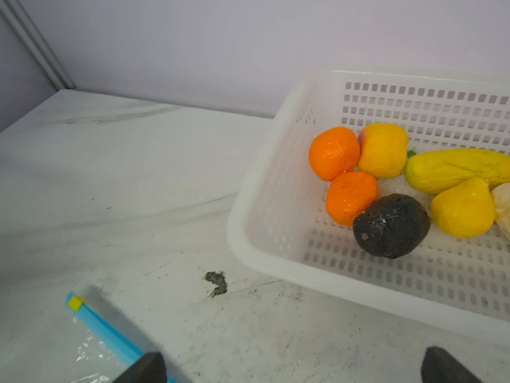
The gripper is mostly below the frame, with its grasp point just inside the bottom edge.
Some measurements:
Operator: Current distance from fingertips to the white basket seen at x=244, y=216?
Robot: around 12.8 centimeters
Operator: How far does the food seen at x=462, y=170 sit to either side of the jaws?
Robot: 18.8 centimeters to the right
Operator: How far in front of the tool tip does the food seen at x=462, y=170 sit along the tool axis, ignoring sideways offset?
Robot: around 21.5 centimeters
